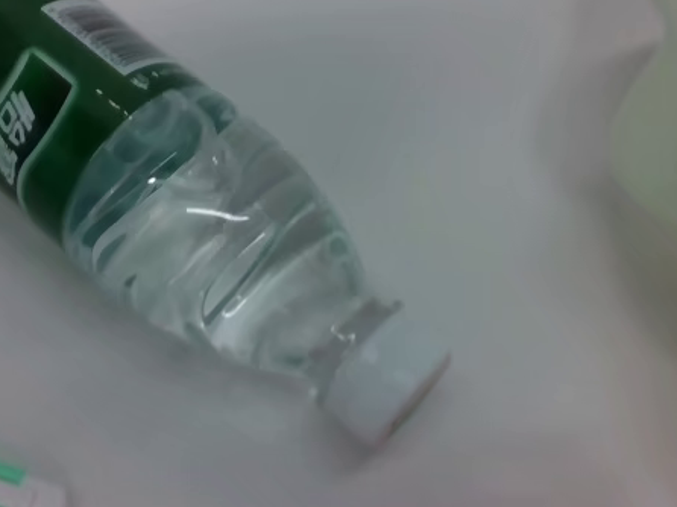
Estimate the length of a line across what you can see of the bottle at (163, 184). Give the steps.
Actual size ≈ 5.8 cm
Edges: (88, 274), (232, 105)
Size in the image = √((232 - 88)² + (274 - 105)²) = 222 px
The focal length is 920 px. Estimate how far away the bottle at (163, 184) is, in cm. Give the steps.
Distance = focal length · actual size / size in the image = 920 · 5.8 / 222 = 24.0 cm
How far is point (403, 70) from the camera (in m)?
0.317
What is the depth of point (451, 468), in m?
0.251
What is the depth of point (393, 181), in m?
0.294
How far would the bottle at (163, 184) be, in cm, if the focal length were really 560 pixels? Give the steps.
Distance = focal length · actual size / size in the image = 560 · 5.8 / 222 = 14.6 cm
